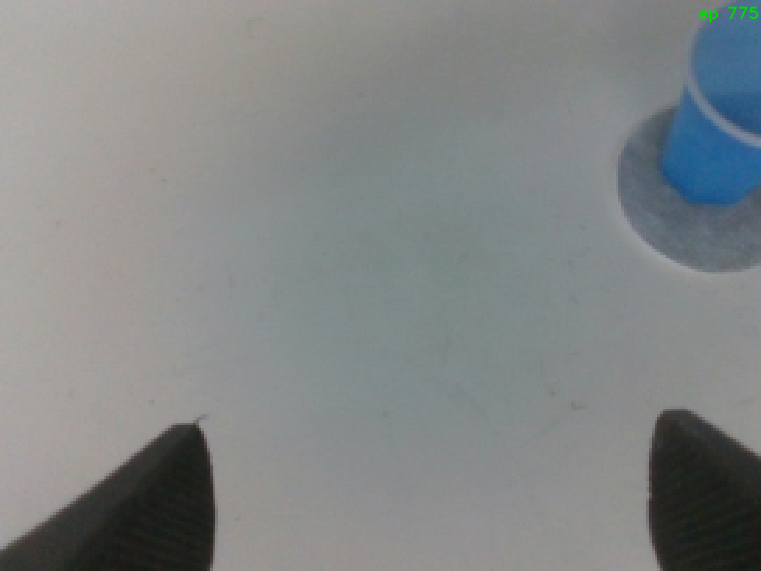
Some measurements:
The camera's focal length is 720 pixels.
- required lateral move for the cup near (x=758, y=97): right
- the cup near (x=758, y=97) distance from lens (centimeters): 30.3
